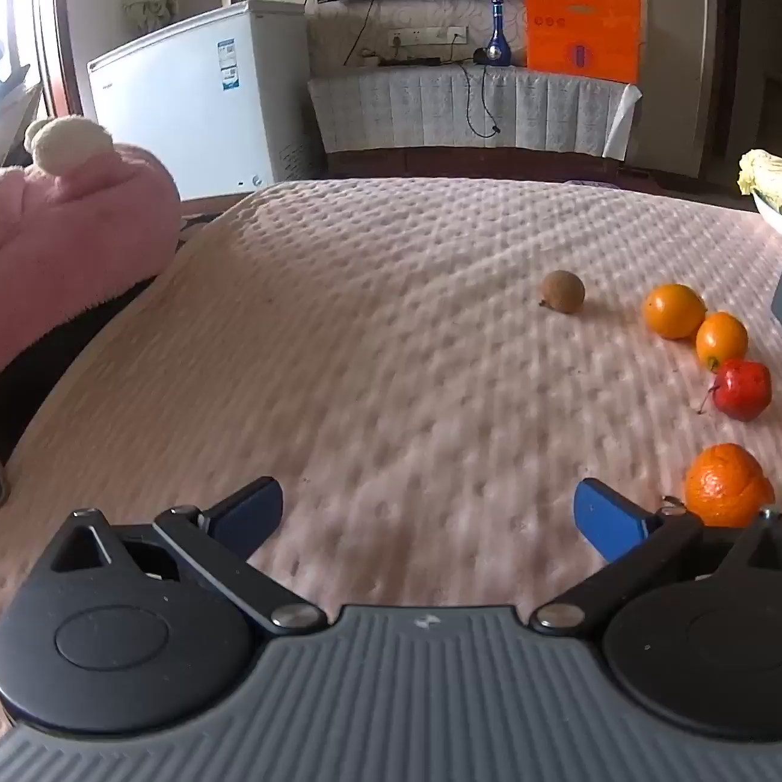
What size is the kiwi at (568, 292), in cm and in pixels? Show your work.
Actual size ≈ 2.6 cm
Edges: (541, 285), (584, 297)
Size in the image = √((584 − 541)² + (297 − 285)²) = 45 px
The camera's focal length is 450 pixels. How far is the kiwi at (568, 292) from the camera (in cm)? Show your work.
Distance = focal length × actual size ÷ size in the image = 450 × 2.6 ÷ 45 = 26.0 cm
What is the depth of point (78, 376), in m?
0.225
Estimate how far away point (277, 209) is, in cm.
40.0
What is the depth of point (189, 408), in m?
0.206
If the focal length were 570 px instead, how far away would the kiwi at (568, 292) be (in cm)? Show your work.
Distance = focal length × actual size ÷ size in the image = 570 × 2.6 ÷ 45 = 32.9 cm
